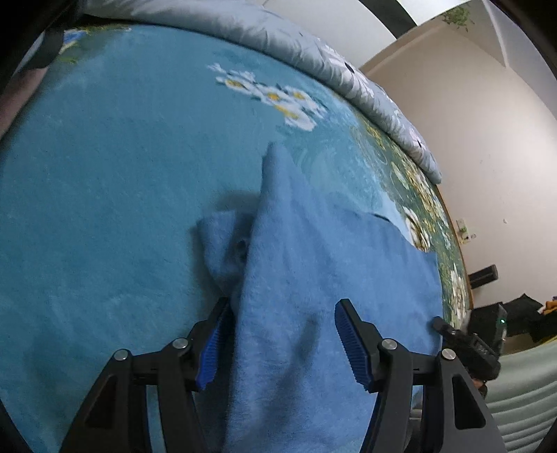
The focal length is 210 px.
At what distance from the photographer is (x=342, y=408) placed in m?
0.113

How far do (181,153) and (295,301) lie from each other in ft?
0.457

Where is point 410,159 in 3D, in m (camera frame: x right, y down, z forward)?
(0.530, -0.352, 0.717)

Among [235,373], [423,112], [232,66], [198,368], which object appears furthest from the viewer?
[423,112]

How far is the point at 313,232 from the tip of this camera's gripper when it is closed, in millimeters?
53

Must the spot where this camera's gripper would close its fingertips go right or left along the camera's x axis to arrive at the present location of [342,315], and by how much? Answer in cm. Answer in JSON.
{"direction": "right", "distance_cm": 3.2}

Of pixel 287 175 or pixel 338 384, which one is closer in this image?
pixel 338 384

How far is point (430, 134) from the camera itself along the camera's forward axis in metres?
1.789

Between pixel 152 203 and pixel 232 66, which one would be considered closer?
pixel 152 203

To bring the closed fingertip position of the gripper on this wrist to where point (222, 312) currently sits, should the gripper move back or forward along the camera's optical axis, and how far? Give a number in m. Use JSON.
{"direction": "back", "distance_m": 0.030}

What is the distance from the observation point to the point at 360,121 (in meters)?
0.469

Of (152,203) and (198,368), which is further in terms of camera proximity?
(152,203)

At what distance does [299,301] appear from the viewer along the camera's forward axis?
123 mm

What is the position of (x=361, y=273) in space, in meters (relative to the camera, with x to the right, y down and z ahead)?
(0.067, 0.024, 0.173)

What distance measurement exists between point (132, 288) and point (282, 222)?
0.098 metres

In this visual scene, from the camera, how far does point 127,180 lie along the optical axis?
112mm

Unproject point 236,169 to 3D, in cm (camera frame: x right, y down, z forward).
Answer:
(-3.9, -6.5, 17.3)

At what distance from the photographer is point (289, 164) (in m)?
0.157

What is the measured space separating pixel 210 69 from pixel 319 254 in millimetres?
291

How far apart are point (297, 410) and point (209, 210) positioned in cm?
14.1

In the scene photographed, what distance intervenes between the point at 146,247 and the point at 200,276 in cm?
3.9

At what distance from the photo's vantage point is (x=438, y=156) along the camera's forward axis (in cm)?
174.3

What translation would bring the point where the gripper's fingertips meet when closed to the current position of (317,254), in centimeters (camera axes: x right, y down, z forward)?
(2.4, -2.8, 1.4)

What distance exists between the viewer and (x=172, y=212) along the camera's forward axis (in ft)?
0.415

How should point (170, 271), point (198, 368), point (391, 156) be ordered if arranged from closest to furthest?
point (198, 368) < point (170, 271) < point (391, 156)

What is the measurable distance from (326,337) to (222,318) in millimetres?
68

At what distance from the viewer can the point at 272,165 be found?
144mm
